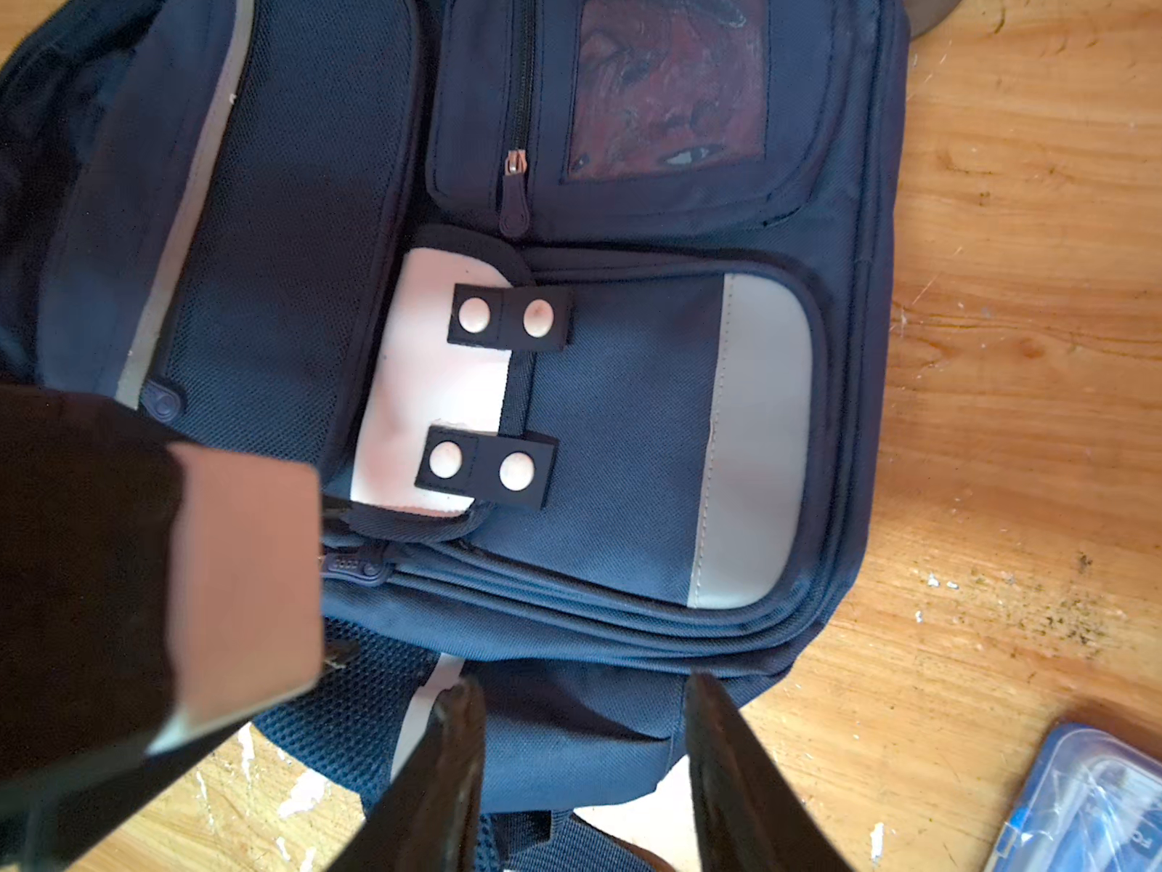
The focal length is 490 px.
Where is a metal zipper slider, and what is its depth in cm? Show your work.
Location: (513, 219)
Endpoints: (514, 149), (514, 238)
Apparent size = 238 - 149 = 89 px
Actual size ~ 3.7 cm
Distance = focal length * actual size / apparent size = 490 * 3.7 / 89 = 20.4 cm
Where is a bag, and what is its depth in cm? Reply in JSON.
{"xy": [557, 340], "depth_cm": 18.7}
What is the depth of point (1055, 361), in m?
0.20
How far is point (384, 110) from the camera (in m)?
0.22
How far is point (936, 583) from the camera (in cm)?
19.5
